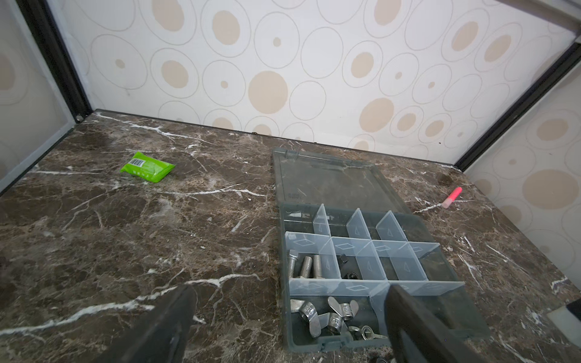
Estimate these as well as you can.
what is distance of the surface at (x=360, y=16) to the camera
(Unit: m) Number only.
0.455

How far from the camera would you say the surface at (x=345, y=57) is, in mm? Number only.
509

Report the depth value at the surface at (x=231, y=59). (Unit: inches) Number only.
19.0

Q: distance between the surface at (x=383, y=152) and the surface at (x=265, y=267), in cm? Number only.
58.6

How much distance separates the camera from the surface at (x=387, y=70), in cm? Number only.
54.1

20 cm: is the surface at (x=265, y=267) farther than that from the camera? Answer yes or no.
Yes

